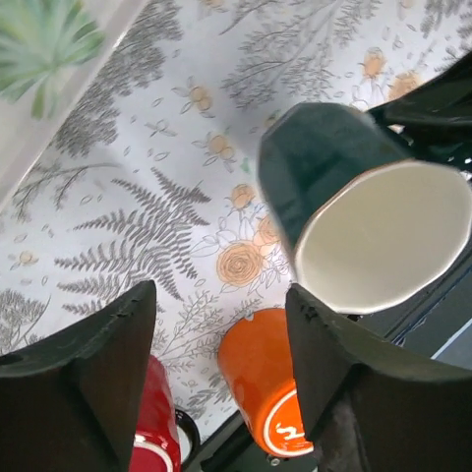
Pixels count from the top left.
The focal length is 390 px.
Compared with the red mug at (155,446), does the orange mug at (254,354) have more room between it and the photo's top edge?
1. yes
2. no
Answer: 2
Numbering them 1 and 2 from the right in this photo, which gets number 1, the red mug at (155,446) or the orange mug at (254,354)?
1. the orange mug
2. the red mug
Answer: 1
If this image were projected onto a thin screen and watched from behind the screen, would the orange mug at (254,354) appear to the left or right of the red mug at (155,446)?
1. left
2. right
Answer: 1
